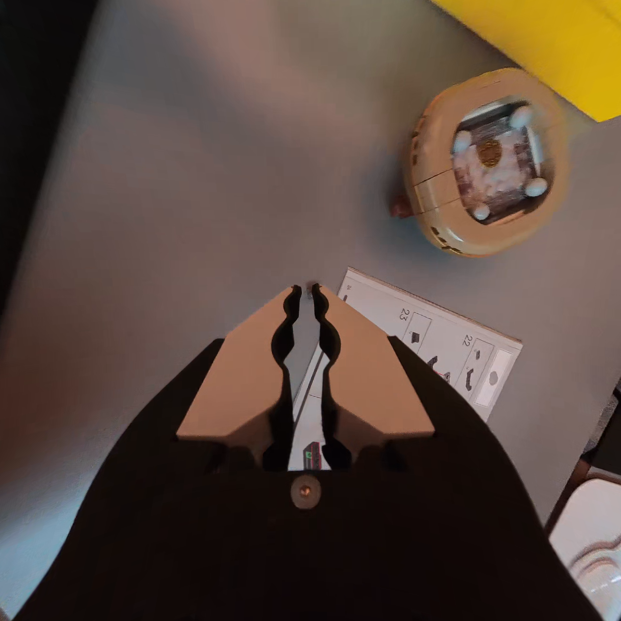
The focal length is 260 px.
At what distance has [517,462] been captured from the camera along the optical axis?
9.91 inches

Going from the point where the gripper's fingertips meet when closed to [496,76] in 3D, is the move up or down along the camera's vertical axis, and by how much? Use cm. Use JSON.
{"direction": "up", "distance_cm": 11.2}

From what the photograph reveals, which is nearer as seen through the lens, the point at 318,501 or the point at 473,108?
the point at 318,501

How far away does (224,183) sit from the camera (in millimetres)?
171

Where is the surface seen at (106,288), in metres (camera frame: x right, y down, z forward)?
(-0.131, -0.014, 0.167)

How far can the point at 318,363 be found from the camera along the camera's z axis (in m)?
0.200

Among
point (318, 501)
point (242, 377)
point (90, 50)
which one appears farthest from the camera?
point (90, 50)

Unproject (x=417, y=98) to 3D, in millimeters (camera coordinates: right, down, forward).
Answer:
(76, -151, 186)

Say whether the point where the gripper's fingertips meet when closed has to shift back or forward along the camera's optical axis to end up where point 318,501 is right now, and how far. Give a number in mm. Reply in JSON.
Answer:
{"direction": "back", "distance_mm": 103}

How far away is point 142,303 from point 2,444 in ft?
0.418

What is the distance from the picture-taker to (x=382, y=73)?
17.9 cm

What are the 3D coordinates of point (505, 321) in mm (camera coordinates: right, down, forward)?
(169, 10, 226)

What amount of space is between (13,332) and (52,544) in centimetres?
15.3

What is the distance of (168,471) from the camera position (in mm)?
57

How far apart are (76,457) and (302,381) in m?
0.162

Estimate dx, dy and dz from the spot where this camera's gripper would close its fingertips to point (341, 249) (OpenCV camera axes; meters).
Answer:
(0.024, -0.032, 0.038)

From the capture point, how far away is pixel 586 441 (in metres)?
0.265

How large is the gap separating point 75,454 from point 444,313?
11.40 inches

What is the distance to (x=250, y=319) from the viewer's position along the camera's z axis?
0.106 metres

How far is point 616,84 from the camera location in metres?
0.178

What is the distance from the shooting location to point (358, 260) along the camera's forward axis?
0.195 meters

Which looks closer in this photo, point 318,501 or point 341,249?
point 318,501

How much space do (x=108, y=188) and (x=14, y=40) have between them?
69 mm

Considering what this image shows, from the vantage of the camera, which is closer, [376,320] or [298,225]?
[298,225]

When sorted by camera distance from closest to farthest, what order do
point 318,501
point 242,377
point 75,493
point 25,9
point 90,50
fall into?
point 318,501
point 242,377
point 25,9
point 90,50
point 75,493

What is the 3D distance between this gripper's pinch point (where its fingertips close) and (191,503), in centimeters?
11.7

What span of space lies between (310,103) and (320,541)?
220 millimetres
